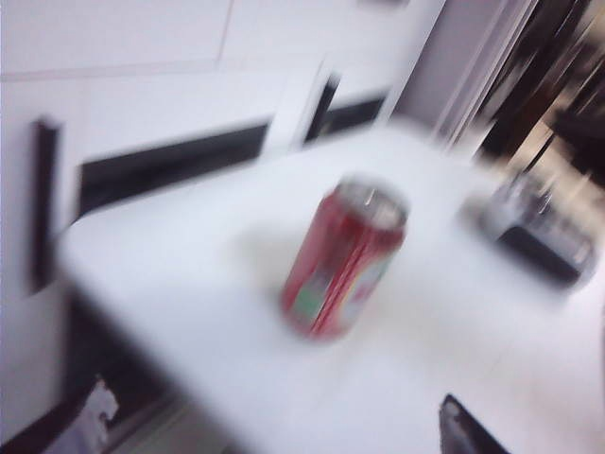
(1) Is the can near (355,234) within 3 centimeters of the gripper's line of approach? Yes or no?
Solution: No.
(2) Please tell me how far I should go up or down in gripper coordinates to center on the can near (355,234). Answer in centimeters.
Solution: You'd move 5.7 centimeters down.
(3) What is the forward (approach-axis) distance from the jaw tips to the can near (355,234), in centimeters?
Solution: Around 17.3 centimeters to go.
